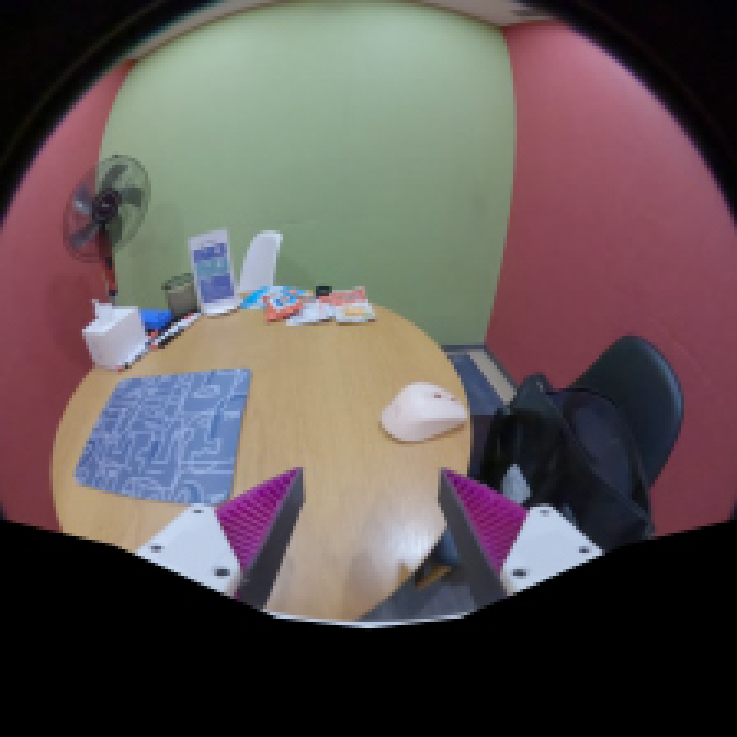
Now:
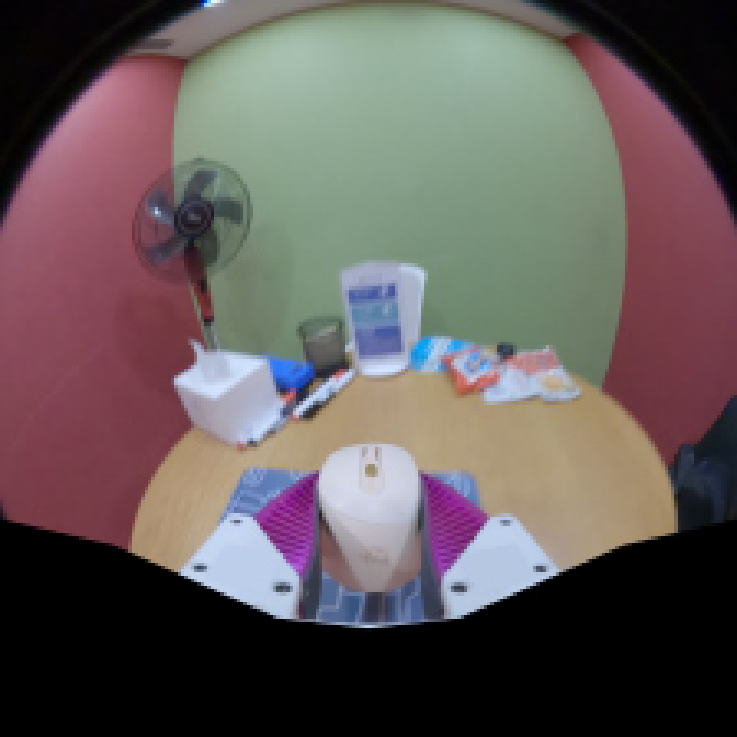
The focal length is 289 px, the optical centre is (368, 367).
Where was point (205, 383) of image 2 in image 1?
[99, 326]
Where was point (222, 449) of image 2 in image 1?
[109, 373]
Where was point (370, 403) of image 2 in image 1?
[204, 332]
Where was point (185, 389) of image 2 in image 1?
[88, 334]
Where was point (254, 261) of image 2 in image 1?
[153, 237]
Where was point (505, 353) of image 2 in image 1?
[321, 293]
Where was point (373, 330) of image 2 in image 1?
[211, 280]
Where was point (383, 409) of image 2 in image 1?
[210, 335]
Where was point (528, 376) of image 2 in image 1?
[332, 307]
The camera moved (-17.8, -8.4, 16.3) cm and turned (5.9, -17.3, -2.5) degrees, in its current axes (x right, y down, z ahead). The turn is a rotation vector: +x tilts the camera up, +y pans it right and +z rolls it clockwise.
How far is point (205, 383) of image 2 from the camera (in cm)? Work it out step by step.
Match in image 1: (99, 326)
Lens distortion: too large to triangulate
Estimated depth ≈ 39.4 cm
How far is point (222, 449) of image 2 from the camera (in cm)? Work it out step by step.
Match in image 1: (109, 373)
Lens distortion: too large to triangulate
Estimated depth ≈ 39.9 cm
